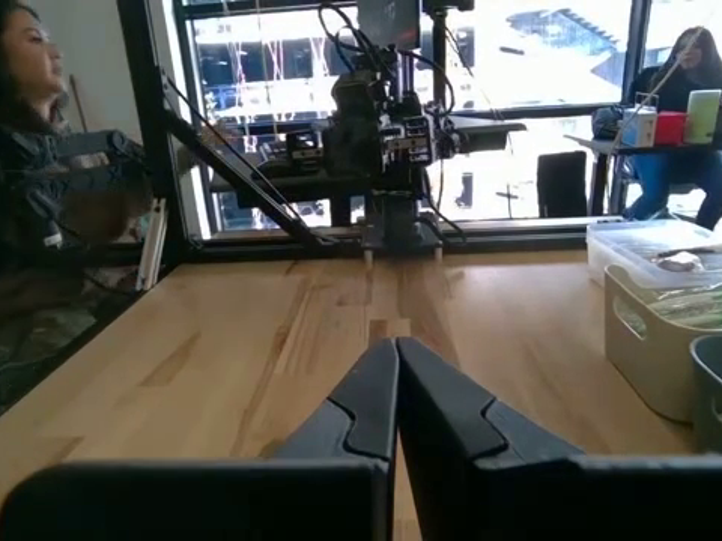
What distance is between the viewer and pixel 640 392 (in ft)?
1.299

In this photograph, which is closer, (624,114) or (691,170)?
(624,114)

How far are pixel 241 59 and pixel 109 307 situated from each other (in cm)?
324.4

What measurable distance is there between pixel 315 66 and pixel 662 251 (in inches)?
126.73

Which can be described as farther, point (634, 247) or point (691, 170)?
point (691, 170)

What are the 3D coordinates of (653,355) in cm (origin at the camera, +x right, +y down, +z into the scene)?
(21.8, 6.4, 36.6)

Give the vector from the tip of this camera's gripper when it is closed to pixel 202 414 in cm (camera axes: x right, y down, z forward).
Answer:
(-14.2, 10.1, 29.6)

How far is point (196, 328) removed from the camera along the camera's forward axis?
559 mm

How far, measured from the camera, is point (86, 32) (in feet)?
10.184

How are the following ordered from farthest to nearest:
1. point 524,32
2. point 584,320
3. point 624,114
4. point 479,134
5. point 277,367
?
point 524,32 > point 624,114 > point 479,134 > point 584,320 > point 277,367

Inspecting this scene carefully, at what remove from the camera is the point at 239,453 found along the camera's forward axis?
14.17 inches

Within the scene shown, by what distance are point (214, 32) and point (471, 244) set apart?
130.47 inches

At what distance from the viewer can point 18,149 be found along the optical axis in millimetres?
743

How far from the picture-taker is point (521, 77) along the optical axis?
3.325 meters

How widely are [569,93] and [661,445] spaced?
3.469 metres

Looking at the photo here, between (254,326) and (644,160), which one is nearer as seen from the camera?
(254,326)

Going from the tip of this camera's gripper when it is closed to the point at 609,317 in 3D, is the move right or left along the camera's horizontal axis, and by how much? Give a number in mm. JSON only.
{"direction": "right", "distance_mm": 212}

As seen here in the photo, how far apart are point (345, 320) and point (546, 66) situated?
10.923 ft

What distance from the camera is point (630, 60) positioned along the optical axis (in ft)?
10.547

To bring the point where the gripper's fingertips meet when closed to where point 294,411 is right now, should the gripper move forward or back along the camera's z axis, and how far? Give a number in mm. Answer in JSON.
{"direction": "forward", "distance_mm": 295}

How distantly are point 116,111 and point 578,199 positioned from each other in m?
3.076

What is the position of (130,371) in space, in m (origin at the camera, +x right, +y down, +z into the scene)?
(-0.226, 0.100, 0.476)

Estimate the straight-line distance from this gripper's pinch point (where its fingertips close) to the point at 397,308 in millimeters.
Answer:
472

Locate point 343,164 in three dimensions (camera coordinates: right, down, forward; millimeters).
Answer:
(-20, -120, 554)

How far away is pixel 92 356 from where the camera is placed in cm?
50.5

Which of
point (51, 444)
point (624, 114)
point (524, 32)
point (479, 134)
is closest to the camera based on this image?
point (51, 444)

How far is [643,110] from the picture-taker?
2.111 m
